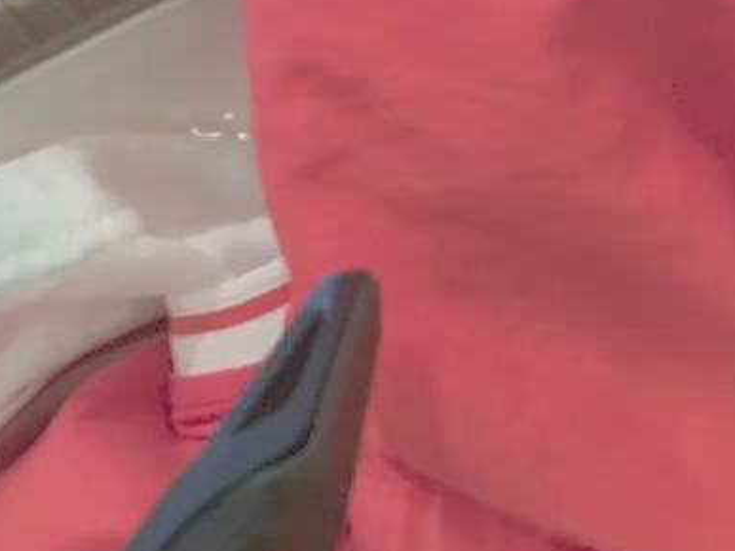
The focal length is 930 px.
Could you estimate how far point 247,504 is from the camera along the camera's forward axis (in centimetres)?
8.3

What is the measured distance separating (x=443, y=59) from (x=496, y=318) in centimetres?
3.6

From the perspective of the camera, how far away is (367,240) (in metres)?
0.120

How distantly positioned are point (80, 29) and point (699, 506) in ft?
0.352

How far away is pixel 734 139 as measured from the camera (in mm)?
108

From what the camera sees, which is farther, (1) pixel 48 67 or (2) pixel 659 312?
(1) pixel 48 67

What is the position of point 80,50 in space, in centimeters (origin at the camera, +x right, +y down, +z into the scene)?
(-3.9, -3.1, 13.7)

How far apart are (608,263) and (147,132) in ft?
0.250

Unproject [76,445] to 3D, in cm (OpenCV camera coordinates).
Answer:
(-4.4, 2.6, 16.1)

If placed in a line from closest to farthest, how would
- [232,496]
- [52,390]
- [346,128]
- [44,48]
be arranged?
[232,496], [346,128], [44,48], [52,390]

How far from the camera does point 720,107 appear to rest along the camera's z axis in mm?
105

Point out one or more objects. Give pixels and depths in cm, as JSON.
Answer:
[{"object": "clothing", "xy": [519, 65], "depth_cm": 10.0}]

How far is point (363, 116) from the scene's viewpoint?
111mm

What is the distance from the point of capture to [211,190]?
163 millimetres

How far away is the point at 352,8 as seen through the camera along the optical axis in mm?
106

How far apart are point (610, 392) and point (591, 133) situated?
0.128ft

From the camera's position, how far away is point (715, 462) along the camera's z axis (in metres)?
0.125

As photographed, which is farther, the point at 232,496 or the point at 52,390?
the point at 52,390
